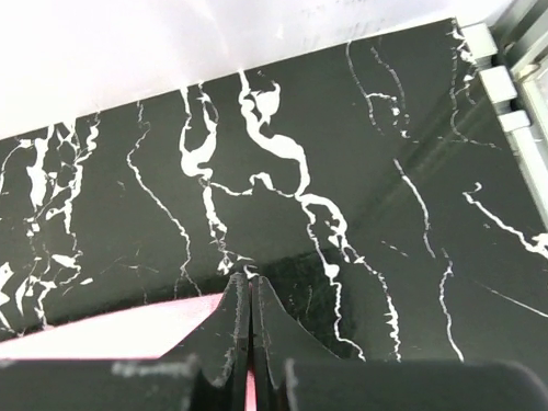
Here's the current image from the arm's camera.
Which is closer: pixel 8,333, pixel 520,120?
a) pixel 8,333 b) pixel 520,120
a) pixel 8,333
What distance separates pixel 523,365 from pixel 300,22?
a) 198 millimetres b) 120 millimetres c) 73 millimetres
a) 198 millimetres
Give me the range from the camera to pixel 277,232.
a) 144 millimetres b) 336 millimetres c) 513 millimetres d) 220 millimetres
d) 220 millimetres
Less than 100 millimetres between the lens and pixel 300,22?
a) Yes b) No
b) No
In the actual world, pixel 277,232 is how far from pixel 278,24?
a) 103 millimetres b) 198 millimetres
a) 103 millimetres
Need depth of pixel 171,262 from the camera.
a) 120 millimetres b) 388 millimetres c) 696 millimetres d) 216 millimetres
d) 216 millimetres
